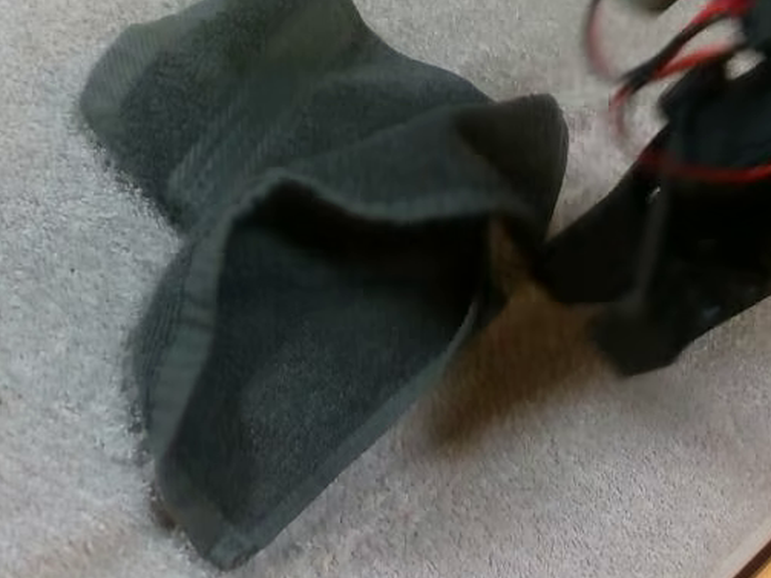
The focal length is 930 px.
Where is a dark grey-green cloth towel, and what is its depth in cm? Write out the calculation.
Pixel: (331, 174)
Endpoints: (105, 55), (431, 381)
Apparent size = √((431 − 105)² + (381 − 55)²) = 461 px
Actual size ≈ 17.4 cm
Distance = focal length × actual size / apparent size = 930 × 17.4 / 461 = 35.1 cm
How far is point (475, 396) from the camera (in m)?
0.358
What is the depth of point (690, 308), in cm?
27.7
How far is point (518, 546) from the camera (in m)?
0.340
